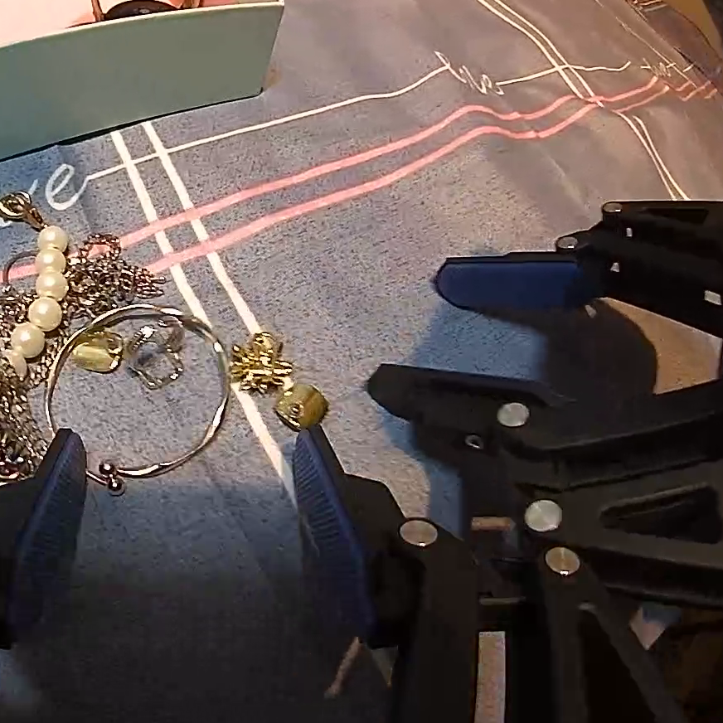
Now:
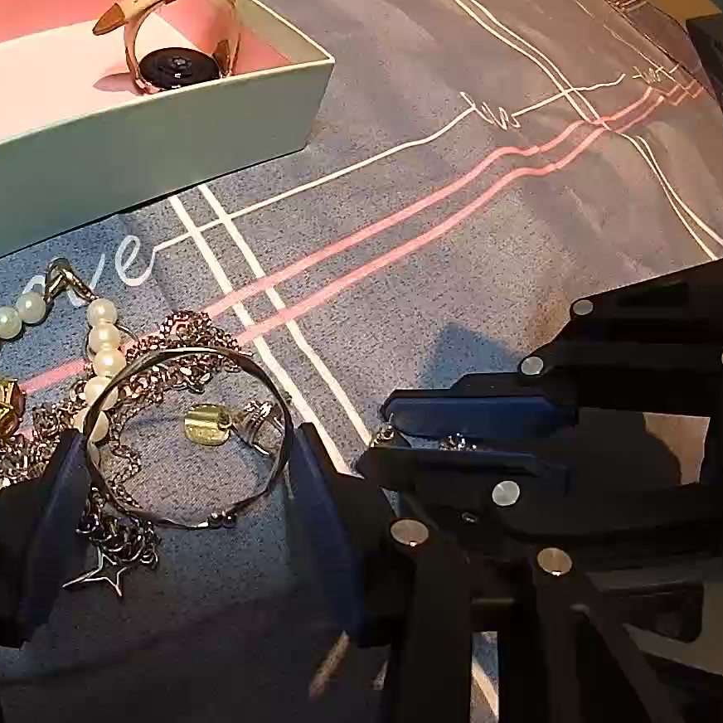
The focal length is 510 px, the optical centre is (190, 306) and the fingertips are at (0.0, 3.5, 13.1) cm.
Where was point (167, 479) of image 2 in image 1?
[61, 398]
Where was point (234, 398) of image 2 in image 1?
[134, 325]
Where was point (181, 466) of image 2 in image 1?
[75, 385]
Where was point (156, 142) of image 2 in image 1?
[95, 72]
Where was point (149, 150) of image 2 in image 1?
[88, 80]
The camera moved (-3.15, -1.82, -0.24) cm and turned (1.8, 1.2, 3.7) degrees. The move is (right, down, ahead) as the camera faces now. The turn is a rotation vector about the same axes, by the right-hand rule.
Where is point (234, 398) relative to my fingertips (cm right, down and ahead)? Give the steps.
Same point in image 1: (134, 325)
Lens distortion: small
Corrected for the turn = (134, 325) rotated by (-1.8, -1.2, -3.7) degrees = (125, 345)
Shift in x = 125 - 234 = -109 px
Pixels from centre = 125 - 190 = -65 px
Depth = (focal length * move right - pixels from centre * move ahead) / shift = (510 * (-3.15) - (-65) * (-0.24)) / (-109) = (-1606.5 - 15.6) / (-109) = -1622.1 / (-109) = 14.9 cm
Right of the camera = (x - centre x) * depth / focal length = (234 - 190) * 14.9 / 510 = 1.3 cm
Down from the camera = (y - centre y) * depth / focal length = (398 - 306) * 14.9 / 510 = 2.7 cm
From the fingertips = (right, down, depth) - fingertips = (1.3, 2.7, 14.9) - (0.0, 3.5, 13.1) = (1.3, -0.8, 1.8) cm
If I closed now, would that point be between the fingertips? no
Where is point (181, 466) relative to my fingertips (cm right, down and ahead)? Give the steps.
Same point in image 1: (75, 385)
Lens distortion: small
Corrected for the turn = (75, 385) rotated by (-1.8, -1.2, -3.7) degrees = (69, 410)
Shift in x = 69 - 181 = -112 px
Pixels from centre = 69 - 190 = -121 px
Depth = (focal length * move right - pixels from centre * move ahead) / shift = (510 * (-3.15) - (-121) * (-0.24)) / (-112) = (-1606.5 - 29.04) / (-112) = -1635.54 / (-112) = 14.6 cm
Right of the camera = (x - centre x) * depth / focal length = (181 - 190) * 14.6 / 510 = -0.3 cm
Down from the camera = (y - centre y) * depth / focal length = (466 - 306) * 14.6 / 510 = 4.6 cm
From the fingertips = (right, down, depth) - fingertips = (-0.3, 4.6, 14.6) - (0.0, 3.5, 13.1) = (-0.3, 1.1, 1.5) cm
If I closed now, would that point be between the fingertips? maybe
